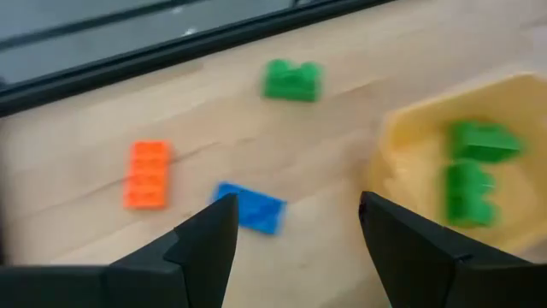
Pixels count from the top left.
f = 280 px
the camera and the spot at <497, 119> less than 600 millimeters apart? Write 1 for yes and 0 for no.

1

Give the depth of the spot at <21, 150> relative to the camera.

275 millimeters

How far does the camera sit from the spot at <516, 181>?

309 millimeters

In this picture, how far from the camera is the spot at <310, 146>?

309 millimeters

What is the Euclidean distance between the spot at <351, 20> and the spot at <21, 150>?

421 millimeters

